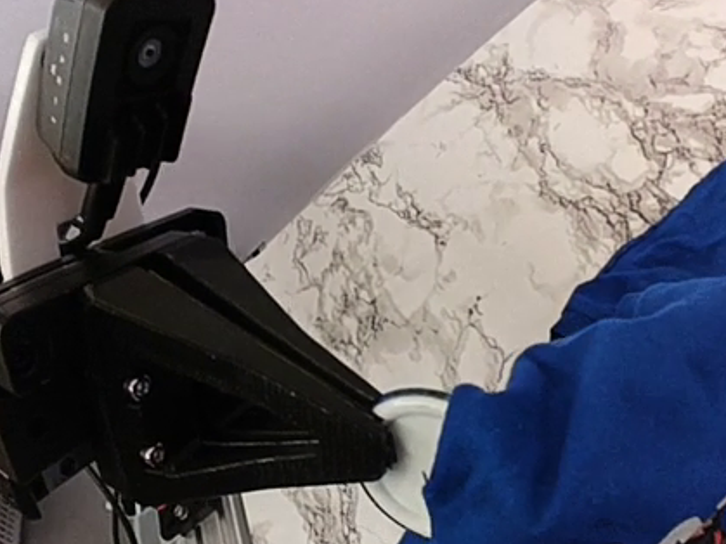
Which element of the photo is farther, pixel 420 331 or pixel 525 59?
pixel 525 59

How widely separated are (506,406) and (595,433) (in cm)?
1.9

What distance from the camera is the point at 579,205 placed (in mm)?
361

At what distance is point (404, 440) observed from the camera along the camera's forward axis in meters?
0.128

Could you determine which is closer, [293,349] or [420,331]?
[293,349]

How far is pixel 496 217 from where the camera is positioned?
15.90 inches

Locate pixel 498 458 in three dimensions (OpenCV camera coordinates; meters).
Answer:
(0.027, 0.037, 0.113)

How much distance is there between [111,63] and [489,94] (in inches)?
16.55

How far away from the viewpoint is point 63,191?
5.77 inches

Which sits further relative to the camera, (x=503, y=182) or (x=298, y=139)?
(x=298, y=139)

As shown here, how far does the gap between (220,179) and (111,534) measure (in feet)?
1.234

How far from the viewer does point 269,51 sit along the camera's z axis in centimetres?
56.5

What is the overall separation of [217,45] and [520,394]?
0.524 metres

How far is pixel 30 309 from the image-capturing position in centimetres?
12.2

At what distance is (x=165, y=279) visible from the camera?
0.144m

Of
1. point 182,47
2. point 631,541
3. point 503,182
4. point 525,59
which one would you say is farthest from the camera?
point 525,59

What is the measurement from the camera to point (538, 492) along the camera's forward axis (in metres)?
0.111

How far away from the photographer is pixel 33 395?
0.131m

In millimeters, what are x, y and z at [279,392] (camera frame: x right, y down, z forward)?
(-18, 26, 129)

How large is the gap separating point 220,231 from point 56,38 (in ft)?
0.309

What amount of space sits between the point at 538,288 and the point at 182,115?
0.257 meters

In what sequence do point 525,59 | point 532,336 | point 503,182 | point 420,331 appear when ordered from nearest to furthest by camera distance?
point 532,336 < point 420,331 < point 503,182 < point 525,59

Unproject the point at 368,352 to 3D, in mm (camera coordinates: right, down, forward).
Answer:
(4, 56, 413)
